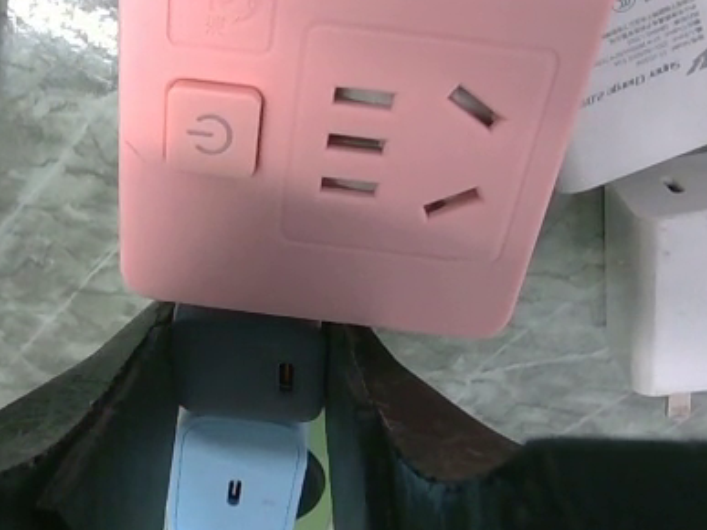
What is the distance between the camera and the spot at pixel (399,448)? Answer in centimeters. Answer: Somewhere near 7.5 cm.
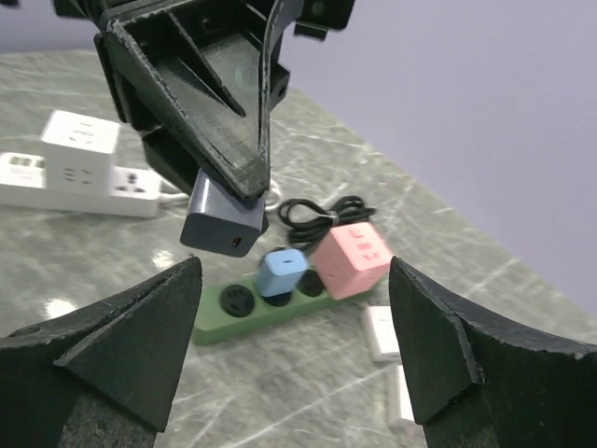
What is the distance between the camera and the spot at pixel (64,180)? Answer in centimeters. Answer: Somewhere near 36.5 cm.
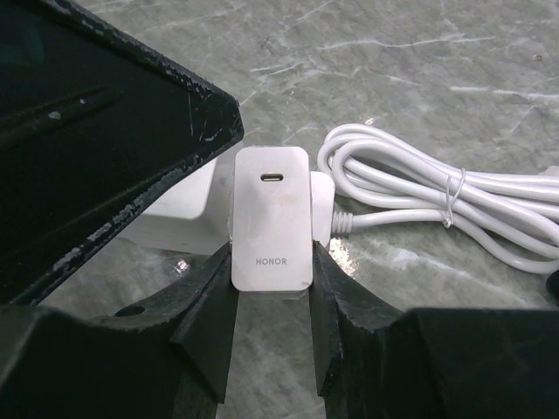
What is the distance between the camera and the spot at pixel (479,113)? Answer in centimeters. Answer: Somewhere near 23.9 cm.
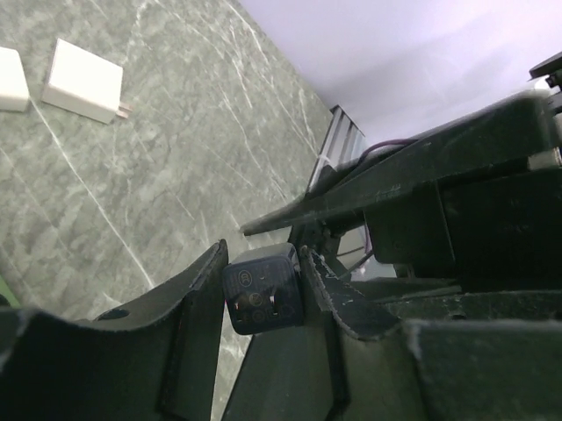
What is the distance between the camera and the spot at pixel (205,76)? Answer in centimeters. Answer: Somewhere near 45.5 cm.
